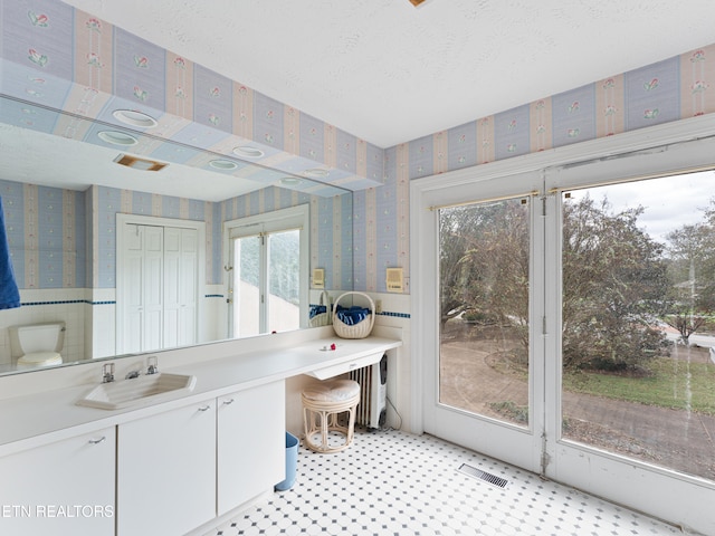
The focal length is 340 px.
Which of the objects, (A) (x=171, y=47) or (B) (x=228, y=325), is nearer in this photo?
(A) (x=171, y=47)

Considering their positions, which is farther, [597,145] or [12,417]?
[597,145]

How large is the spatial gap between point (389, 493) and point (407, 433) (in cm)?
79

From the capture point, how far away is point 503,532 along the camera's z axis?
1678mm

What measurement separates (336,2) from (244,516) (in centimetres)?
247

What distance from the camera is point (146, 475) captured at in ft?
4.71

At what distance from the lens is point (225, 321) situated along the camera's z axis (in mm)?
2166

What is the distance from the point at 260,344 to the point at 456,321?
146 cm

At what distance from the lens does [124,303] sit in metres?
1.76

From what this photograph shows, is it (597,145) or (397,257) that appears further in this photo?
(397,257)

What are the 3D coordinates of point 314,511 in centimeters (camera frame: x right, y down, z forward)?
(-23, 130, 182)

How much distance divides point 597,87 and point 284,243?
2.18 m

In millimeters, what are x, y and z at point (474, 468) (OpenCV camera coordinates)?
(768, 1320, 2242)

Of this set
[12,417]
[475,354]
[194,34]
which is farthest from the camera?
[475,354]

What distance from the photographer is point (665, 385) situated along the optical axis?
1798 mm

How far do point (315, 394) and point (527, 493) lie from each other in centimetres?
141

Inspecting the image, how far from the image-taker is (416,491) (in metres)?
1.99

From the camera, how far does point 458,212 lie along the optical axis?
8.49ft

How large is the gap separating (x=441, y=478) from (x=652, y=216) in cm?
194

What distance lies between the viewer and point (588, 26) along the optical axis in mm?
1501

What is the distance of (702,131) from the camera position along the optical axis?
64.1 inches

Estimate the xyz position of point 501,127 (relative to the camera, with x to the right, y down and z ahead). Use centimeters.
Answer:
(97, -95, 230)

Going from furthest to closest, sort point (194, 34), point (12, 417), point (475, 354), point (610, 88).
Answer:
point (475, 354) → point (610, 88) → point (194, 34) → point (12, 417)
